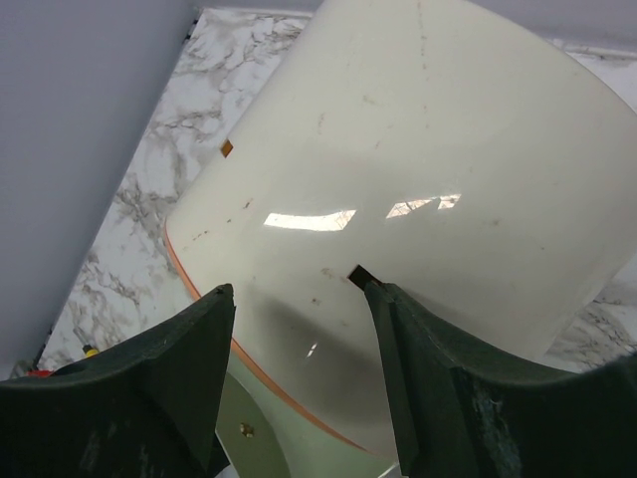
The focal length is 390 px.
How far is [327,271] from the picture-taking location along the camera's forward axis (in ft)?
0.50

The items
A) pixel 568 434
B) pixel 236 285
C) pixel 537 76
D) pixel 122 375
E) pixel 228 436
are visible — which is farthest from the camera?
pixel 228 436

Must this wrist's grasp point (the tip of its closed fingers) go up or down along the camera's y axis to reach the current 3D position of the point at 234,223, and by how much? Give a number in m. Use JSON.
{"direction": "up", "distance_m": 0.028}

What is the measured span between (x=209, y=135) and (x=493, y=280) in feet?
1.75

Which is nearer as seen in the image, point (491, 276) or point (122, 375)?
point (122, 375)

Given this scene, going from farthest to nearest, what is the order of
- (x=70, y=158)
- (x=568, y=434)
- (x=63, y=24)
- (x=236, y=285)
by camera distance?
(x=70, y=158)
(x=63, y=24)
(x=236, y=285)
(x=568, y=434)

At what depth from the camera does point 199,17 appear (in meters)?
0.69

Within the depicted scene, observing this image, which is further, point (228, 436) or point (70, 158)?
point (70, 158)

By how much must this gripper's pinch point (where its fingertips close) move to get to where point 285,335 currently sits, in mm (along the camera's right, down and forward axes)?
(-9, 18, 7)

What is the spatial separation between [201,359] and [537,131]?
134 millimetres

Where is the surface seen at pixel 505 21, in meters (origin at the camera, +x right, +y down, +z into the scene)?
(0.066, -0.080, 0.140)

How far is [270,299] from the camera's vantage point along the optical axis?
16.0 cm

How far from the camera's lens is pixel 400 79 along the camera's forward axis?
5.98 inches

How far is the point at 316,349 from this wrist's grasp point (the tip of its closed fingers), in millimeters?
23

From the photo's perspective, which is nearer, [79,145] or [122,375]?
[122,375]

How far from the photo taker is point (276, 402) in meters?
0.40

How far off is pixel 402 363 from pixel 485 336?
0.188 feet

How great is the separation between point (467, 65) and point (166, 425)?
5.87 inches

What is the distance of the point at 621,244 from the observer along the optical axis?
14.8 cm

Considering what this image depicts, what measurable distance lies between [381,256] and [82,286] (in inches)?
27.36

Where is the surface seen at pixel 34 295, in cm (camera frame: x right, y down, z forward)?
(-52.1, 9.7, 69.9)

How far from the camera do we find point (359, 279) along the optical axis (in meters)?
0.15

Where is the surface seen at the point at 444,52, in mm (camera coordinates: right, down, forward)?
(47, -72, 147)

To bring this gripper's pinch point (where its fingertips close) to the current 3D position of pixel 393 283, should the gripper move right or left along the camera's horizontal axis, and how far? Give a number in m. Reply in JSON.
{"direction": "right", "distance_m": 0.033}

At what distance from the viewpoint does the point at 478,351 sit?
0.08 metres

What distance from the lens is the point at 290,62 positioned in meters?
0.19

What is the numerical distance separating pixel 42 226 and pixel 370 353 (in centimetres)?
72.0
